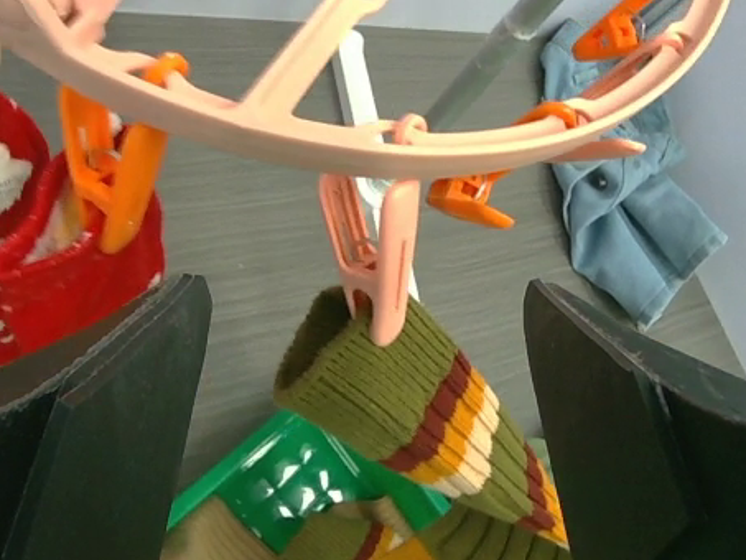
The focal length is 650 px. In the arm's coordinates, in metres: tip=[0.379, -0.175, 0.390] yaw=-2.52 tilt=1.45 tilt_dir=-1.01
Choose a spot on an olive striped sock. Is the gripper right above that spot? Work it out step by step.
Olive striped sock: pixel (409, 404)
Spot straight below the gripper: (137, 500)
Gap right in the image ≈ 0.043 m
Gap up in the image ≈ -0.007 m (as if seen from straight overhead; perspective puts the point's pixel above the landing spot)
Image right, in the arm's axes = (cos(yaw), sin(yaw)) = (cos(-2.52), sin(-2.52)) = (-0.813, -0.582)
Image up, in the arm's axes = (-sin(yaw), cos(yaw)) = (0.582, -0.813)
Move = gap right · image right + gap up · image up = 0.043 · (-0.813, -0.582) + (-0.007) · (0.582, -0.813) = (-0.039, -0.019) m
Target = tip + move = (0.379, -0.175) + (-0.039, -0.019) = (0.340, -0.194) m
Length of the move = √((-0.039)² + (-0.019)²) = 0.043 m
Lined up (within 0.02 m)? 0.043 ≥ 0.02, so no
